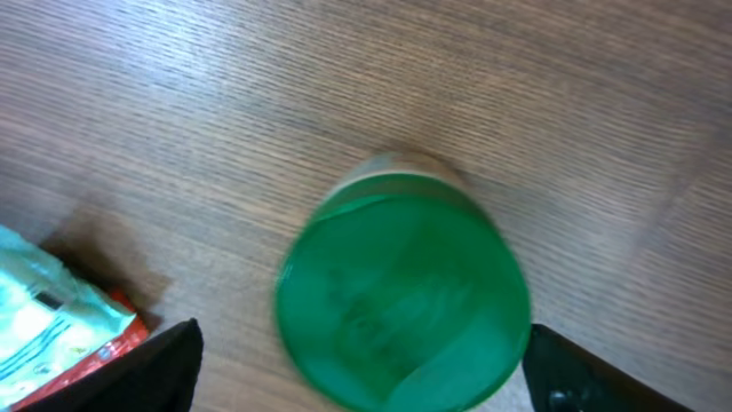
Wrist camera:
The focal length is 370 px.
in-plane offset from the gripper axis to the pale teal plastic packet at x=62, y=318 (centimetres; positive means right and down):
[-14.1, 4.9]
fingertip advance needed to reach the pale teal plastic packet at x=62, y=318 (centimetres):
6.1
